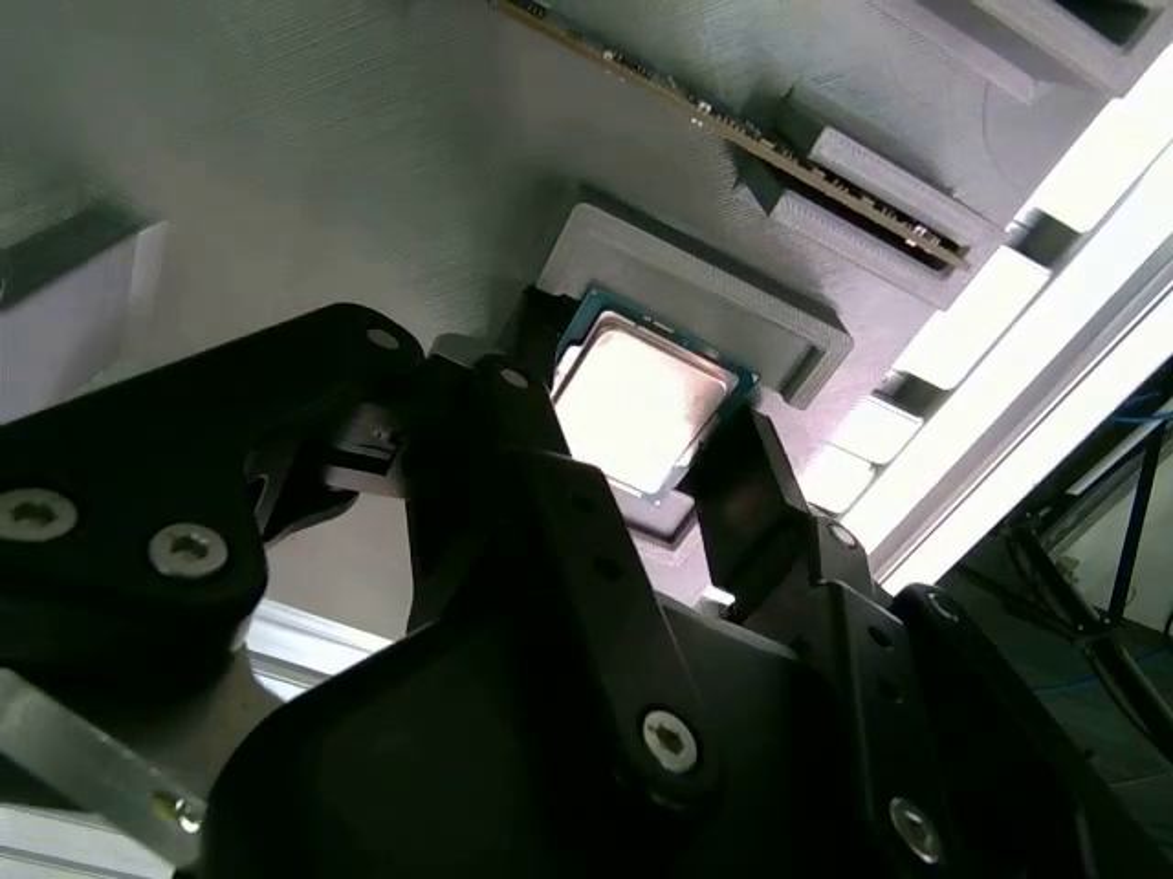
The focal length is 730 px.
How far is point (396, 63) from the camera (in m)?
0.120
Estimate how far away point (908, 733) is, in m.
0.080
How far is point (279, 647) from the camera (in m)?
0.214
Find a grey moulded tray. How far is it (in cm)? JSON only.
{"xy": [776, 330], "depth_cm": 13.4}
